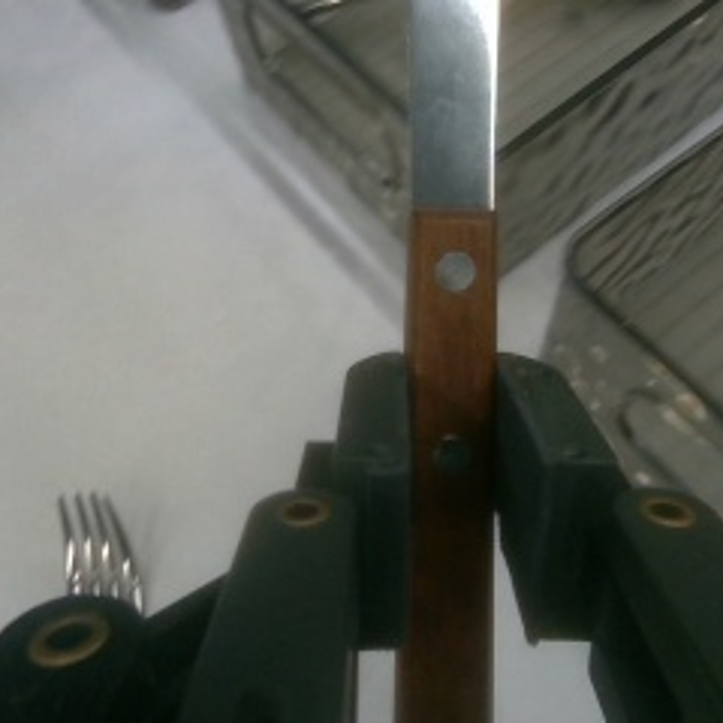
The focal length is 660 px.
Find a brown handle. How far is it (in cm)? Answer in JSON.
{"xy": [450, 323], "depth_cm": 8.5}
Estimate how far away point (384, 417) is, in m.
0.080
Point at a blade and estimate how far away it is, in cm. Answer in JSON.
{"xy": [450, 76], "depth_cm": 8.6}
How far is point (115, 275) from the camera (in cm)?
25.2
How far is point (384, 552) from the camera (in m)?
0.071
